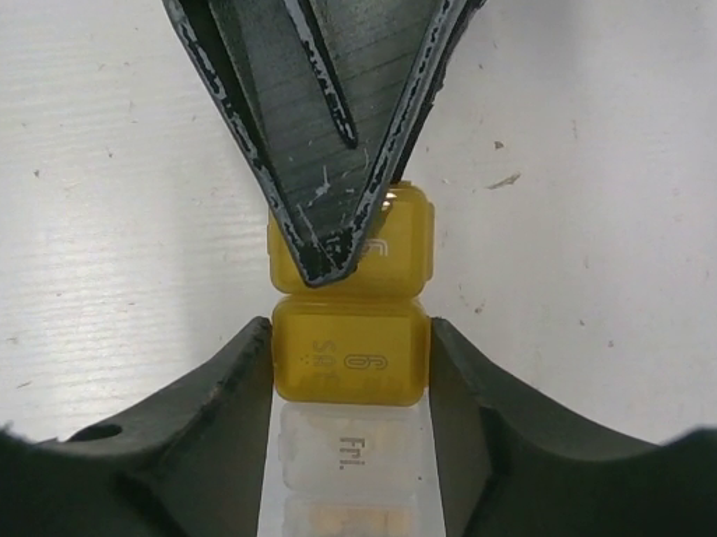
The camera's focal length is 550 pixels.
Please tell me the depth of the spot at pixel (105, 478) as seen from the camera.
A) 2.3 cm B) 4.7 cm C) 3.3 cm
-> B)
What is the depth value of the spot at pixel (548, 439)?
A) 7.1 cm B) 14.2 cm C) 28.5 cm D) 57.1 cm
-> A)
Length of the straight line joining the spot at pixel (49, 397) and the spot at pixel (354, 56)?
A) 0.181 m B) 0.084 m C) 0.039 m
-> A)
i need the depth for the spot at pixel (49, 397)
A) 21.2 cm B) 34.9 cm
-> A)
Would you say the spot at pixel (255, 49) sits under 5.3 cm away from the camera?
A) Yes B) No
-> B)
